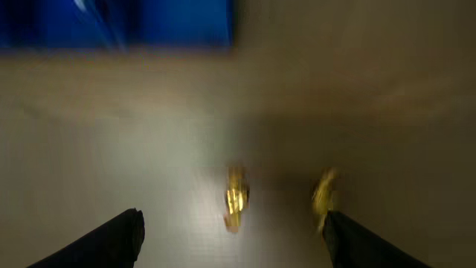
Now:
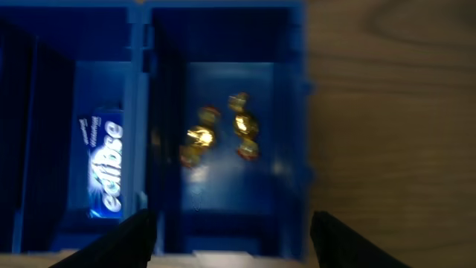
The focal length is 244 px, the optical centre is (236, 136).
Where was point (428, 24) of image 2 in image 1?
out of view
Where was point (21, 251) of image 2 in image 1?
out of view
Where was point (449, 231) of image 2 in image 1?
[383, 42]
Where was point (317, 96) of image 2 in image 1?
out of view
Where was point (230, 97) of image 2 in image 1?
out of view
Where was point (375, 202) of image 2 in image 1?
[315, 17]
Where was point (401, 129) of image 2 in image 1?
out of view
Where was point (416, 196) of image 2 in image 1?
[355, 11]
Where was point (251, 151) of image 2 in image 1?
out of view
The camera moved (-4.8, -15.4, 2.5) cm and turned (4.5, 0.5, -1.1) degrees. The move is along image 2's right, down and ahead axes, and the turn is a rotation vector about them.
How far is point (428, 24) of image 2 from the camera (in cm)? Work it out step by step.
Match in image 1: out of view, so can't triangulate
Estimated depth ~ 23.3 cm
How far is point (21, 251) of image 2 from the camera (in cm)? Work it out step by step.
Match in image 1: out of view, so can't triangulate
Estimated depth ~ 17.0 cm
